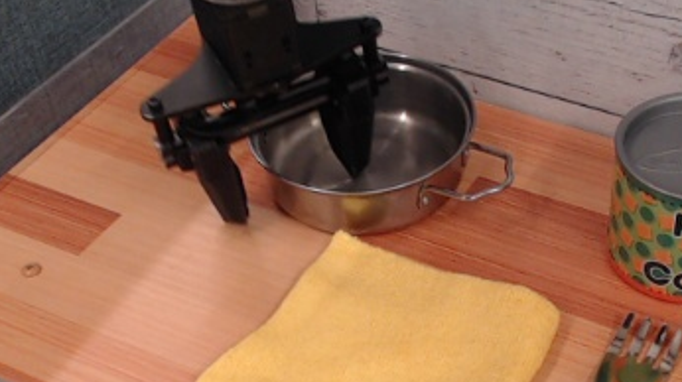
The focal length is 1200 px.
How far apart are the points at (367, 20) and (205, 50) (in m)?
0.067
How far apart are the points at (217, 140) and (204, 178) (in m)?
0.017
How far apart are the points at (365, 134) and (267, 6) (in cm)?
8.1
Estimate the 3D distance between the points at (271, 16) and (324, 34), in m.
0.041
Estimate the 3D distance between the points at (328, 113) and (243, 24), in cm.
8.1
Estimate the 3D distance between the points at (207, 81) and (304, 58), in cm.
3.9
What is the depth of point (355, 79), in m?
0.490
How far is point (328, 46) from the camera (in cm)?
48.2
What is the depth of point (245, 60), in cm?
45.6
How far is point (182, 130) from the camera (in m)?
0.472
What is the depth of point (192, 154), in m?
0.472
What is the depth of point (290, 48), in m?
0.463
